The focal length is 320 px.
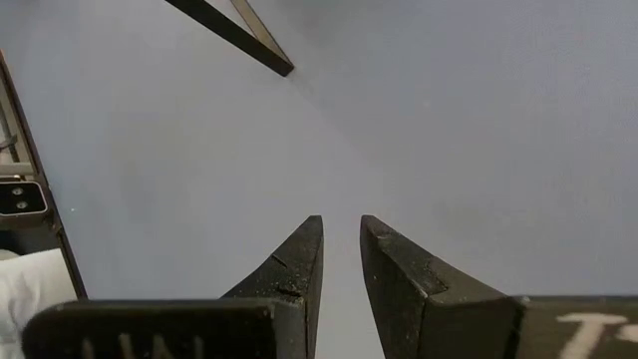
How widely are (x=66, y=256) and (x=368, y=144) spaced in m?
0.37

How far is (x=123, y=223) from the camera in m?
0.33

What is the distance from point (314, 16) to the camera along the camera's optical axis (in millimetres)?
239

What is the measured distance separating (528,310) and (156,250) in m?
0.33

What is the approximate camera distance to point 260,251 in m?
0.25

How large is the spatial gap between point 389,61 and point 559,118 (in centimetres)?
10.3

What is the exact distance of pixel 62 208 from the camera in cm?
37.4

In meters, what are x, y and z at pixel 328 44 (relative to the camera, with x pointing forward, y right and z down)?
(0.234, 0.007, -0.098)

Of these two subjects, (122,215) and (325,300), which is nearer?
(325,300)

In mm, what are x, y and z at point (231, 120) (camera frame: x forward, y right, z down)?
(269, -72, -50)

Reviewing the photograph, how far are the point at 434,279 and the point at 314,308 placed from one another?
0.098 feet

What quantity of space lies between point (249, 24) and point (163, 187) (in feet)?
0.54

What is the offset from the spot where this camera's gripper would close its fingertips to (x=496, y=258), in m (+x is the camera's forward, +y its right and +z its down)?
(0.074, 0.091, 0.026)

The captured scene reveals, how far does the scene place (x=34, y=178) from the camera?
0.38 metres

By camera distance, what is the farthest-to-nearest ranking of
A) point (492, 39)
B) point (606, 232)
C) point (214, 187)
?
point (214, 187)
point (492, 39)
point (606, 232)

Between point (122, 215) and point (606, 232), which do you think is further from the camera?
point (122, 215)

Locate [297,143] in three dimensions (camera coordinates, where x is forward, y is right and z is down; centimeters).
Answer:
(24.2, -1.5, -2.8)

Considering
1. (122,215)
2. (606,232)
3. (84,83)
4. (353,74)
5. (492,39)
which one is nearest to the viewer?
(606,232)

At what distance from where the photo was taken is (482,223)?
0.19 metres

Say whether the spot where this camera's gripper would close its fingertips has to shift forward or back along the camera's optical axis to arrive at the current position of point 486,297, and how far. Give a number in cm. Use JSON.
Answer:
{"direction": "back", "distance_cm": 5.3}

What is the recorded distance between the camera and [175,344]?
0.04 meters

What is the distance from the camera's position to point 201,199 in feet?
0.92

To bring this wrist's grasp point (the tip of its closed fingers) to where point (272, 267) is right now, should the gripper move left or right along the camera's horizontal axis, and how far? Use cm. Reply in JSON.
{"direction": "left", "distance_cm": 2.0}

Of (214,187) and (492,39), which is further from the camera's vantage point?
(214,187)

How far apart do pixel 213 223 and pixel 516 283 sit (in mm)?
222

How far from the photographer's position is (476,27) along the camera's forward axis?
192mm

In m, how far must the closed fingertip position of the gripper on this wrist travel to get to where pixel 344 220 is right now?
0.12
